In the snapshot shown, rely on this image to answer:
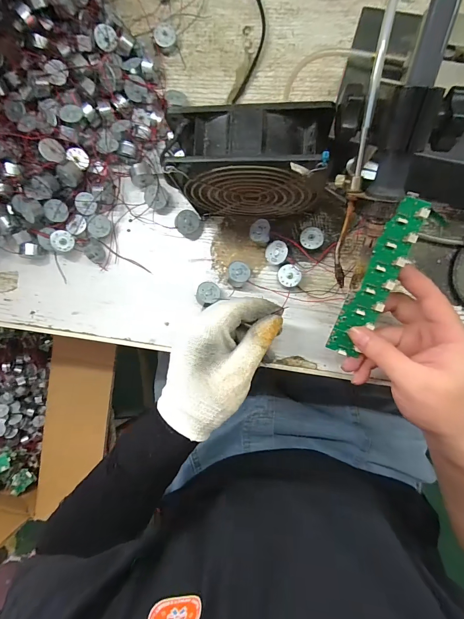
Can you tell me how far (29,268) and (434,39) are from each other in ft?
1.309

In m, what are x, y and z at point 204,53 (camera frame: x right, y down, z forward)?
(-0.030, -0.285, 0.340)

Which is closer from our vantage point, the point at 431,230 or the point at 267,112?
the point at 267,112

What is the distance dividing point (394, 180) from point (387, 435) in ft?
1.114

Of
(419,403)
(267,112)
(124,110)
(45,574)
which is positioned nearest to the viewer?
(267,112)

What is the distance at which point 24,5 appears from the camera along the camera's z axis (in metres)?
0.314

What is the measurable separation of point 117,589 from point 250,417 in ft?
0.741

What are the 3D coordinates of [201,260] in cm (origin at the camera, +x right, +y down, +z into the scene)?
(-3.3, -5.4, 33.6)

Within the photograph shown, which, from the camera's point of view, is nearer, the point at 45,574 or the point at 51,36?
the point at 45,574

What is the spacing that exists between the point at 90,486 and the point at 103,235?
28.2 centimetres

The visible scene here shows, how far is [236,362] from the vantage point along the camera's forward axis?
25.0 centimetres

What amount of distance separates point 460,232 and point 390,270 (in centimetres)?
11.5

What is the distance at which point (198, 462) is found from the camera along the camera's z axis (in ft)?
1.404

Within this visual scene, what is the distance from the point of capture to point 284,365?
318mm

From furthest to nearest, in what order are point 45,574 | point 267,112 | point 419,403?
point 45,574 → point 419,403 → point 267,112

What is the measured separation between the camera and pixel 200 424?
0.248 meters

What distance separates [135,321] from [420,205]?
289 millimetres

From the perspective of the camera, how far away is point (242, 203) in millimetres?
283

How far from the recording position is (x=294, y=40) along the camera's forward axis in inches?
12.95

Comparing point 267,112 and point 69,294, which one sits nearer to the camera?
point 267,112

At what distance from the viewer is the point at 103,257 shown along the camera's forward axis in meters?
0.345

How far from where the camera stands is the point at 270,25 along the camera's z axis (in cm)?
33.3

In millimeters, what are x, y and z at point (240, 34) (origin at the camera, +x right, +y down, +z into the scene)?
(9, -301, 336)
